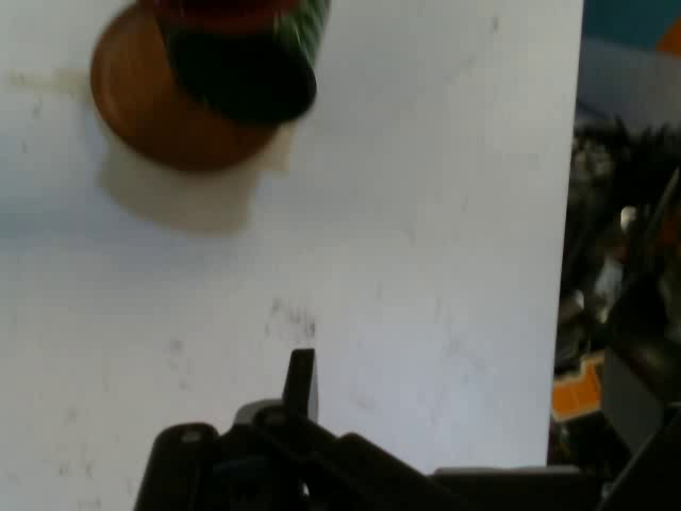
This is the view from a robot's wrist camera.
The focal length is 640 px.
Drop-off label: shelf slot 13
Prompt: Please give distance of the green mug at pixel (250, 69) from the spot at (601, 159).
Response: 0.607 m

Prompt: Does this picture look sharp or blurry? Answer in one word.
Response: Blurry

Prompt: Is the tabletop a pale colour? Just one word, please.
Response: Yes

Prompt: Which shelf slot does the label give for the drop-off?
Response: The label gives shelf slot 13.

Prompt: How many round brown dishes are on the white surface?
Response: There is one round brown dish on the white surface.

